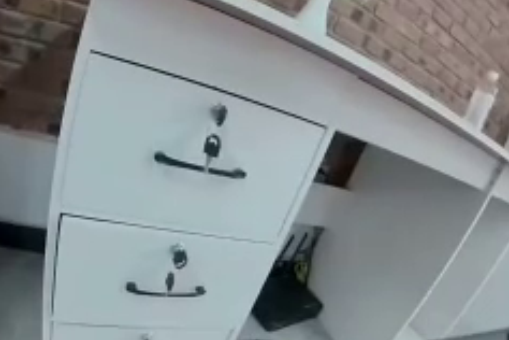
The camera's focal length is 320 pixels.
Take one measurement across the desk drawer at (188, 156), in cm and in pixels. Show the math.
Real size ≈ 17.5 cm
Edges: (169, 227), (208, 88)
Size in pixels = √((208 - 169)² + (227 - 88)²) = 144 px
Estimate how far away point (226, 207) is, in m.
0.415
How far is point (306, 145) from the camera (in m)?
0.418
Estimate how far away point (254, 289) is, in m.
0.508
